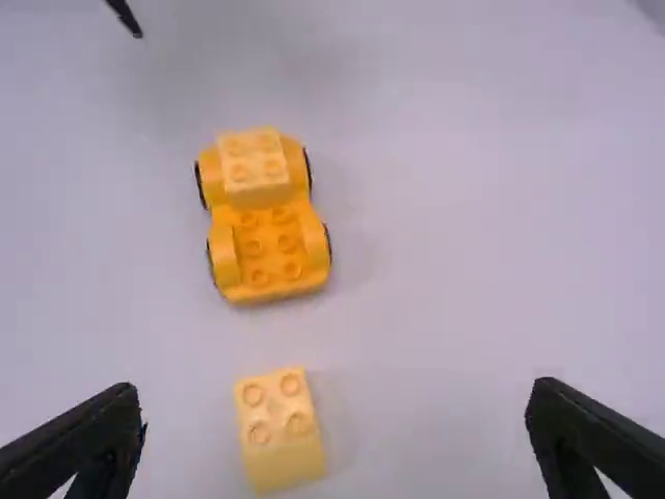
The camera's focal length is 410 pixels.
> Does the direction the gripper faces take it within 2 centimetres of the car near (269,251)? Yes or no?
no
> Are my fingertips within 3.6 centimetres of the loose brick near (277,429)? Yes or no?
no
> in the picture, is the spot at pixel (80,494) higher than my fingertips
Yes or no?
no
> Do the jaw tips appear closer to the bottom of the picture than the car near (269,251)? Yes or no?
yes
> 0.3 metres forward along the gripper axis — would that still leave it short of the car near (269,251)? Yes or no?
no
